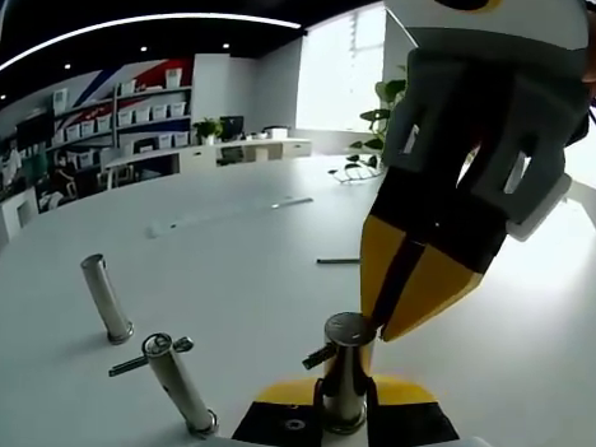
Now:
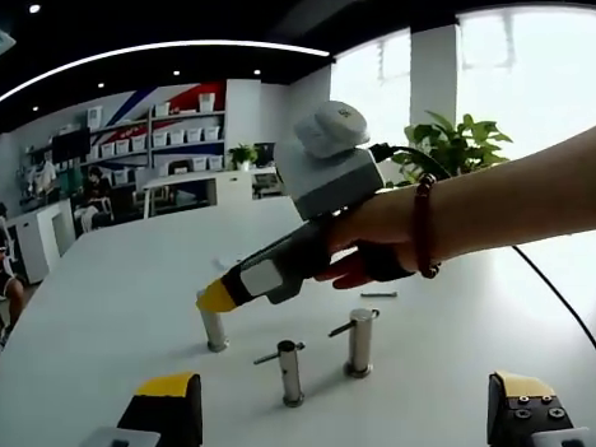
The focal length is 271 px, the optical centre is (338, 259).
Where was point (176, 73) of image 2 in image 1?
[143, 49]
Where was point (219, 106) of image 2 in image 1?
[186, 81]
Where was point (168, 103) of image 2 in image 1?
[134, 81]
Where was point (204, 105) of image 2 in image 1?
[170, 80]
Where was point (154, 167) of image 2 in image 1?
[119, 147]
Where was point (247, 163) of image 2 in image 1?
[212, 137]
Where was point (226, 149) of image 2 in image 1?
[191, 124]
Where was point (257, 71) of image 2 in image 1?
[226, 45]
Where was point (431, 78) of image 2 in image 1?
[405, 49]
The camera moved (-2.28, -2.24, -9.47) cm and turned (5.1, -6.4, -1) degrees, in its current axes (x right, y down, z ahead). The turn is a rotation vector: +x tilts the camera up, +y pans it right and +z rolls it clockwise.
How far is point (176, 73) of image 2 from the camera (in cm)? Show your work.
Same point in image 1: (143, 49)
Lens distortion: too large to triangulate
Depth: about 336.9 cm
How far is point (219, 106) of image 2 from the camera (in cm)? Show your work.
Same point in image 1: (186, 81)
Lens distortion: too large to triangulate
Depth: about 419.7 cm
